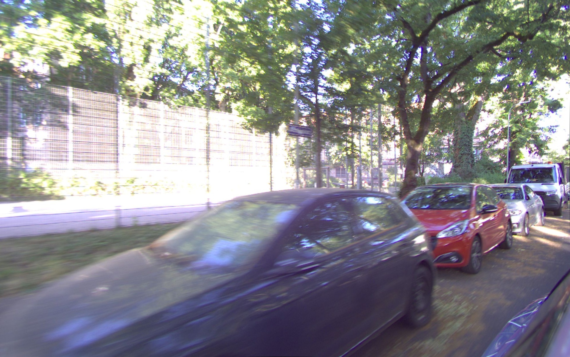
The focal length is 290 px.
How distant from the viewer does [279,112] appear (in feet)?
30.9

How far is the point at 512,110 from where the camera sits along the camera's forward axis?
28.5m

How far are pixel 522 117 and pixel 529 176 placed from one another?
759 inches

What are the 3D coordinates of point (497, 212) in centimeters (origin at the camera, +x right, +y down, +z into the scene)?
(423, 70, 578)

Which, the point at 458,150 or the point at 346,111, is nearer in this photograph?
the point at 346,111

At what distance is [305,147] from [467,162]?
1768 centimetres

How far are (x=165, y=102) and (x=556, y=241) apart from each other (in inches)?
415

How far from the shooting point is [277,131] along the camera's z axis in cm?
892

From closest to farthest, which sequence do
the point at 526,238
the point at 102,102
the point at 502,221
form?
the point at 502,221 → the point at 526,238 → the point at 102,102

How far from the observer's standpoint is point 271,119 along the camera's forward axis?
8263 mm

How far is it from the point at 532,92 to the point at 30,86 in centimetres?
3748

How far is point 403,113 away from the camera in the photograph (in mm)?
12716

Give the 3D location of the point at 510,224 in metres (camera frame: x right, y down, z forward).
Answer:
(5.12, 1.05, 6.58)

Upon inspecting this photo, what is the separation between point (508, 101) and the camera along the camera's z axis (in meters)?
30.3

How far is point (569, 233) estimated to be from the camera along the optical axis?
8082mm

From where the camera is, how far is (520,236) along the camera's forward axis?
303 inches

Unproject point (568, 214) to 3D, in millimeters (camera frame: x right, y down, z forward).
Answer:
(11826, 1580, 12132)

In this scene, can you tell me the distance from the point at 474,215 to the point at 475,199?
0.57m

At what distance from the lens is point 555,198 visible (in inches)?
486

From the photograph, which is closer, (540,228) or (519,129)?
(540,228)

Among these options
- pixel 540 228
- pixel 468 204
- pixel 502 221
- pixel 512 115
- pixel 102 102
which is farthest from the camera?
pixel 512 115

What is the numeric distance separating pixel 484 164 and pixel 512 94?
1319 centimetres

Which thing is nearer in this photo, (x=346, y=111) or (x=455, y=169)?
(x=346, y=111)
